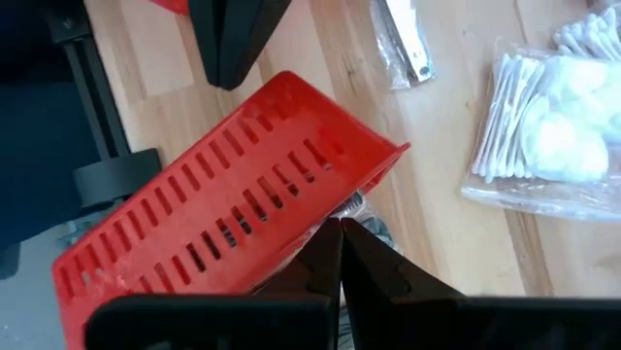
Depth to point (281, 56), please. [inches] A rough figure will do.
approx. 8 inches
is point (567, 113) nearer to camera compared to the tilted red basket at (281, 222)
no
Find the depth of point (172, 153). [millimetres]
approx. 210 millimetres
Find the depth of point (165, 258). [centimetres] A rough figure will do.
approx. 11 centimetres
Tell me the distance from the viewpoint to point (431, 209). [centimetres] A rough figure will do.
approx. 21 centimetres
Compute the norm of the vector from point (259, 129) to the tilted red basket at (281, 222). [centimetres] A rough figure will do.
approx. 4 centimetres
